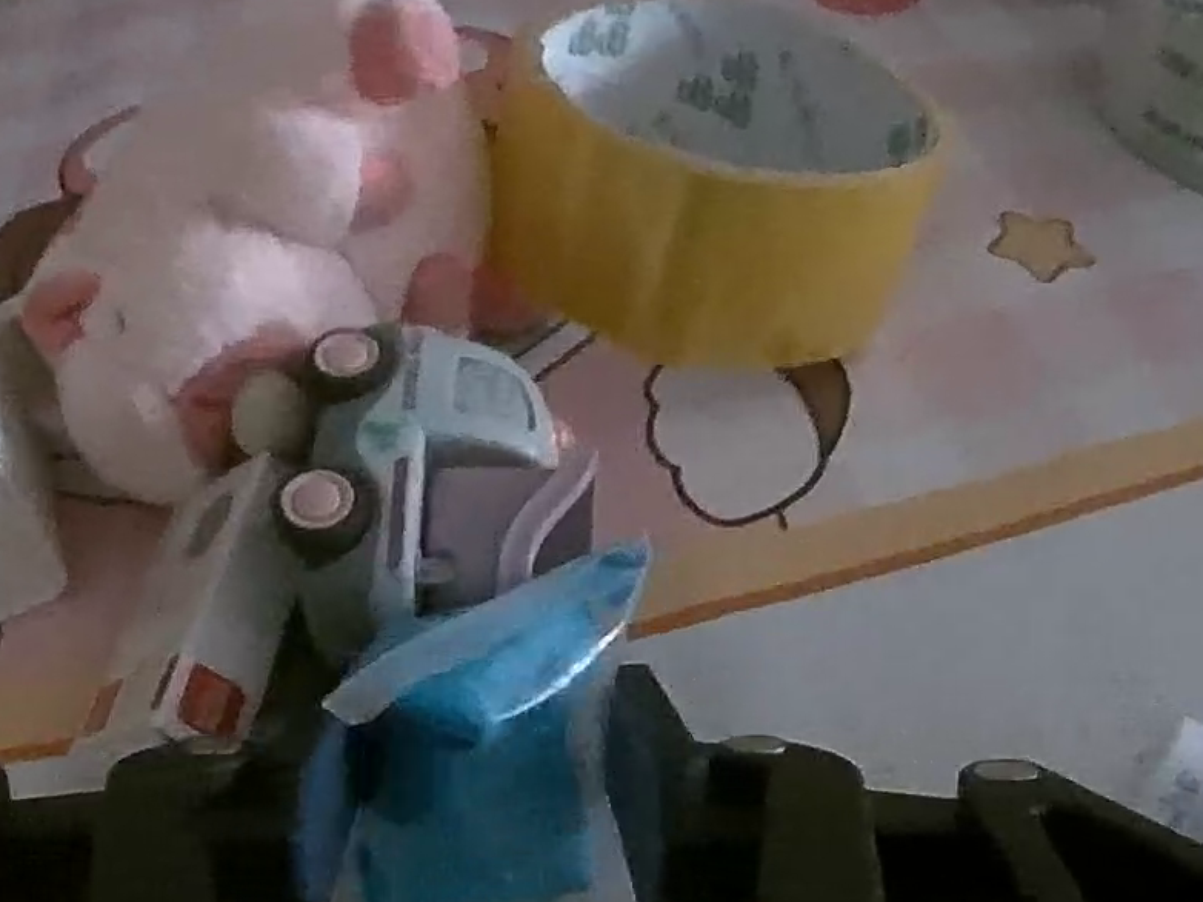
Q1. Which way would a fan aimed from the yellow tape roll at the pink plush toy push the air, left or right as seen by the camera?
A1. Left

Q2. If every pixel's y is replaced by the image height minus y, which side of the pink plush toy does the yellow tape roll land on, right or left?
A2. Right

